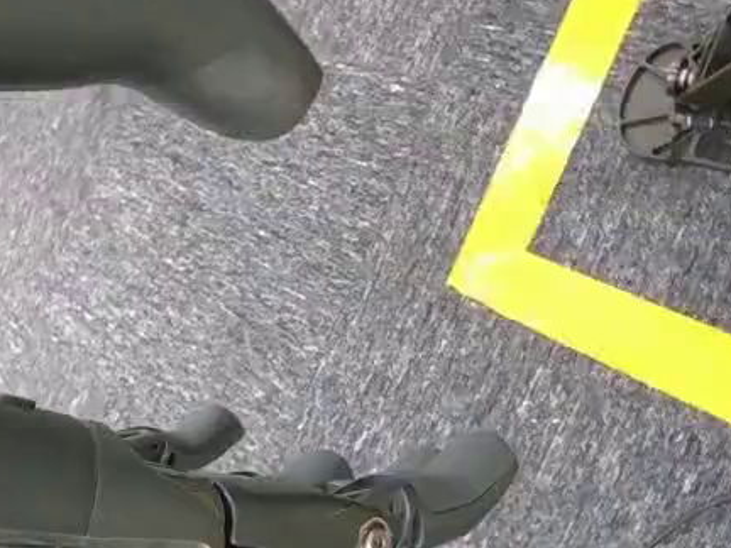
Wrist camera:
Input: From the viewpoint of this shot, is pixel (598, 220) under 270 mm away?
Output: No
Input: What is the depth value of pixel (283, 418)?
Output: About 72.7 cm
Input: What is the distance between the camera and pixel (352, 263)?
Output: About 71.1 cm
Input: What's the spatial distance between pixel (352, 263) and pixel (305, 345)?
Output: About 9.6 cm
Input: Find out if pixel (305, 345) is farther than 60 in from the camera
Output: No
